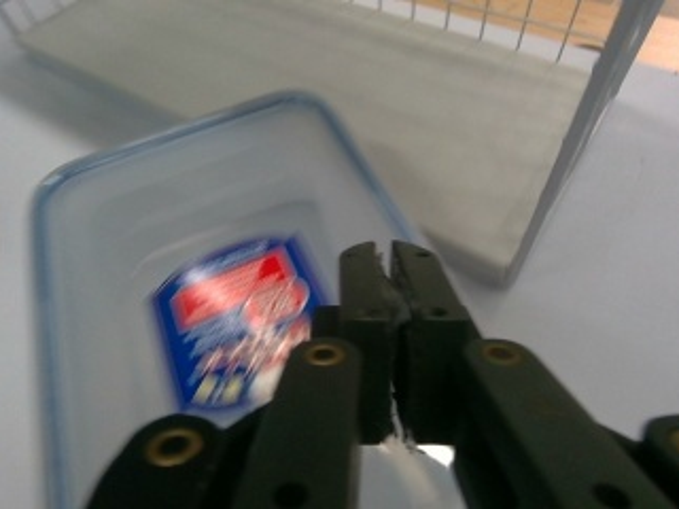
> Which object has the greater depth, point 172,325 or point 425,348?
Point 172,325.
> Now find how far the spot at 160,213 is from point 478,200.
14.5 centimeters.
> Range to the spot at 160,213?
16.7 centimeters.
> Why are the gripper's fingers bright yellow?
The gripper's fingers are not yellow; they are black.
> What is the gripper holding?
The gripper doesn't appear to be holding anything, as its fingers are closed together.
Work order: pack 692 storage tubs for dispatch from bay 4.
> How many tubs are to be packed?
692 storage tubs
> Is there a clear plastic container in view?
Yes, there is a clear plastic container on the left.
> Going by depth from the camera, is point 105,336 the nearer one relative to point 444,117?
Yes.
